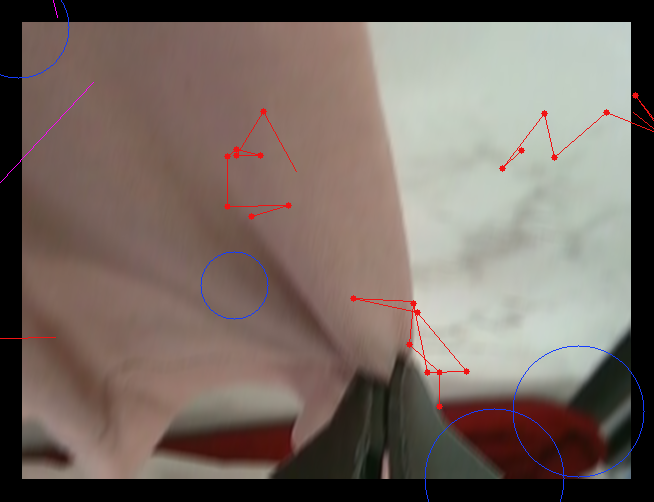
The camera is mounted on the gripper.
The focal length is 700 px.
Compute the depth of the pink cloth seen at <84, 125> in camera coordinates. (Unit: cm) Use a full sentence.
The pink cloth seen at <84, 125> sits 15.4 cm from the camera.
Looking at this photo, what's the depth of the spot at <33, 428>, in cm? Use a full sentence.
The z-distance from the camera to the spot at <33, 428> is 23.3 cm.
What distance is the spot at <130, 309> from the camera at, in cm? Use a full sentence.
The estimated depth of the spot at <130, 309> from the camera is 19.5 cm.
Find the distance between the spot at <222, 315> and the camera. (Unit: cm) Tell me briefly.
The spot at <222, 315> sits 19.3 cm from the camera.
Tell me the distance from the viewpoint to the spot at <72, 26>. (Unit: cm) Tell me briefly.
The camera depth at the spot at <72, 26> is 14.0 cm.
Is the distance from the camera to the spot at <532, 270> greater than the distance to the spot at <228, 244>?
yes
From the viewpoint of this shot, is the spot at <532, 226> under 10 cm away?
no
